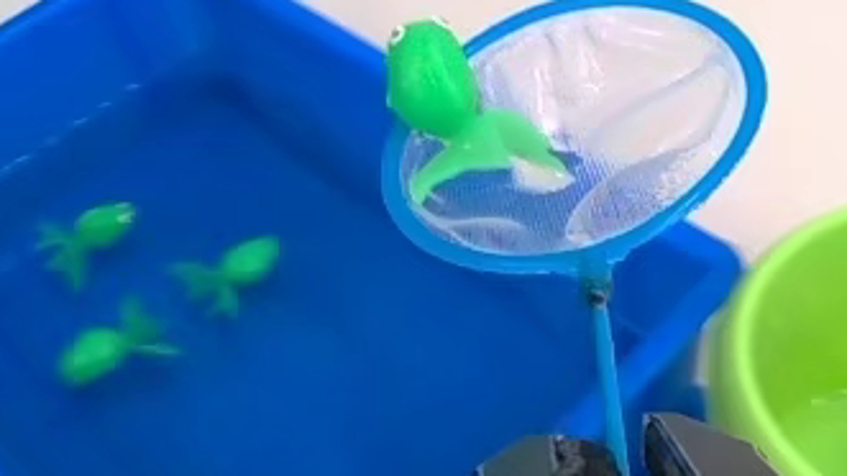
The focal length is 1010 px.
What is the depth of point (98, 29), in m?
0.397
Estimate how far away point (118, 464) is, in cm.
31.9
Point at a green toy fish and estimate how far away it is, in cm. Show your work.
Position in the image: (249, 264)
Opposite edges: (191, 295), (276, 266)
Apparent span = √((276 - 191)² + (295 - 266)²) = 90 px
Real span ≈ 3.2 cm
Depth = focal length × real span / apparent span = 1010 × 3.2 / 90 = 35.9 cm
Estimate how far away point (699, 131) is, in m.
0.186
